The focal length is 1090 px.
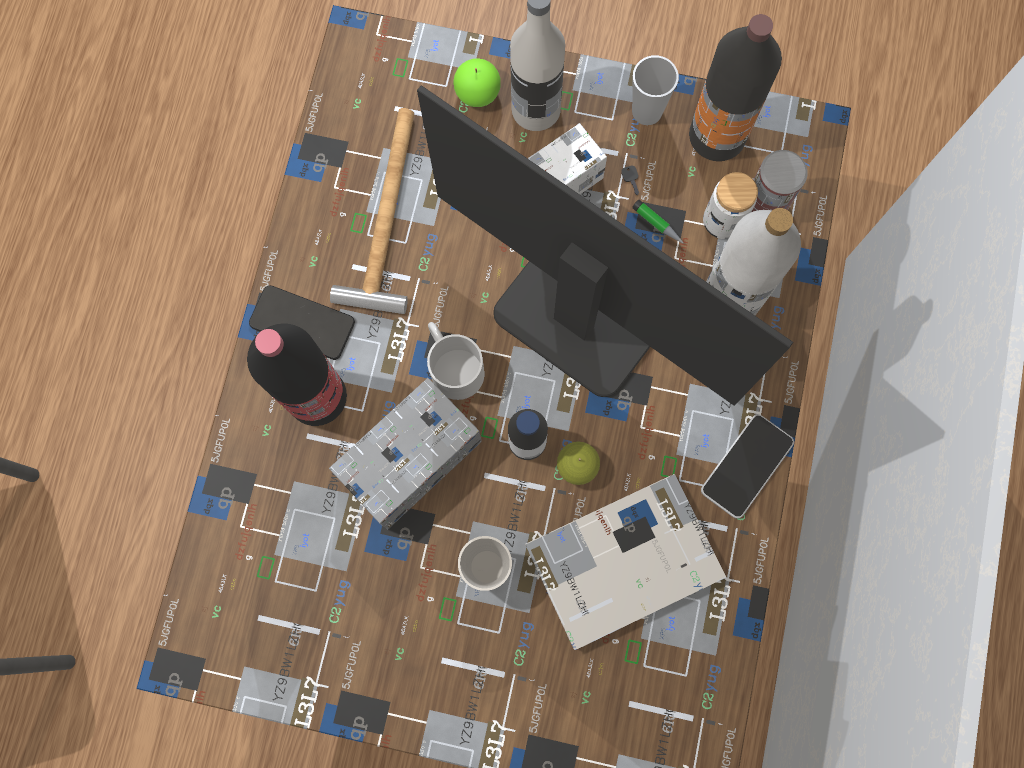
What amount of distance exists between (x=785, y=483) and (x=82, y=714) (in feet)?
4.66

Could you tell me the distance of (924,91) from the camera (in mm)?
2363

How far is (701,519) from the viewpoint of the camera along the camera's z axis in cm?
154.1

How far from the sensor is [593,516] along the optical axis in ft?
4.99

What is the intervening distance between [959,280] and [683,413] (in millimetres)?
428

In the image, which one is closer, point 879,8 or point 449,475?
point 449,475

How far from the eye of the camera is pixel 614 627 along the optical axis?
1488mm

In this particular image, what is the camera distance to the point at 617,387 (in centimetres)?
157.3

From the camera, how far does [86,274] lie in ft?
7.51

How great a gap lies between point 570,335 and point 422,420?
0.26 metres

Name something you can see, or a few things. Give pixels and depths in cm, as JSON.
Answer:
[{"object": "phone", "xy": [306, 316], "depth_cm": 160.3}, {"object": "monitor", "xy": [590, 273], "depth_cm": 132.9}]

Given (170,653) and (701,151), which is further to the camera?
(701,151)

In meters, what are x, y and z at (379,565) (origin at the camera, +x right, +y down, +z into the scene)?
(-0.186, 0.255, 1.531)

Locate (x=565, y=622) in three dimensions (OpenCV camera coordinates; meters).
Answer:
(0.073, 0.326, 1.490)

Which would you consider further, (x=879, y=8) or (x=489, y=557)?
(x=879, y=8)

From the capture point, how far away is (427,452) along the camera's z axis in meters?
1.48

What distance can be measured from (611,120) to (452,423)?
0.55 metres

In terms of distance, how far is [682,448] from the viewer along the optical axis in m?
1.56
